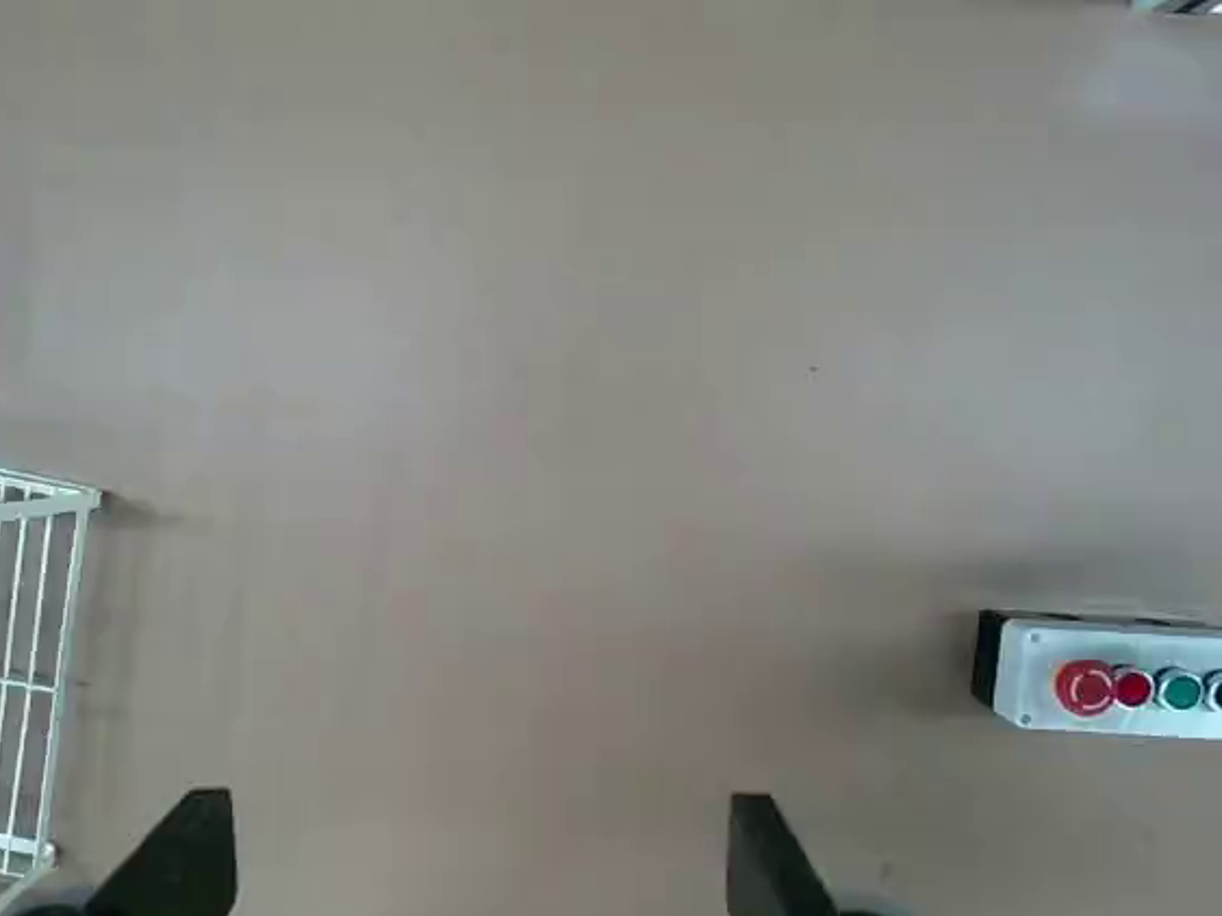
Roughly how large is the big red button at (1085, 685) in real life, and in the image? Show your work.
True size ≈ 3.6 cm
Opposite edges: (1085, 660), (1085, 715)
Apparent size = 715 - 660 = 55 px
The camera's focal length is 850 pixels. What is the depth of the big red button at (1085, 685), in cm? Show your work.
Depth = focal length · true size / apparent size = 850 · 3.6 / 55 = 55.6 cm
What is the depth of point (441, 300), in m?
0.623
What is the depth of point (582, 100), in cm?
60.4
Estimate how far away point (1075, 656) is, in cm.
56.8
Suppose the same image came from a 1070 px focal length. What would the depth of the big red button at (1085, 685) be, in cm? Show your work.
Depth = focal length · true size / apparent size = 1070 · 3.6 / 55 = 70.0 cm
